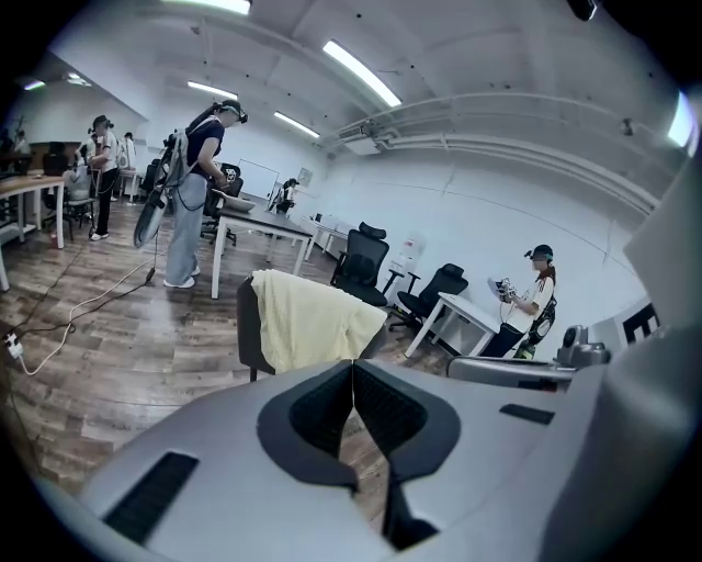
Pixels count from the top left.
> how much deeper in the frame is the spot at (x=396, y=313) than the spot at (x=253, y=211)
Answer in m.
around 0.92 m
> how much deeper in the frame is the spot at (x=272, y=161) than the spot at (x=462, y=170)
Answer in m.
around 1.78 m
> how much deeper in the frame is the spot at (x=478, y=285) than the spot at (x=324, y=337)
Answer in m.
around 1.52 m
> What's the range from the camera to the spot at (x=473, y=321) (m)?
around 1.11 m
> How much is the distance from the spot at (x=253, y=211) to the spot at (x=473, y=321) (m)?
around 2.27 m
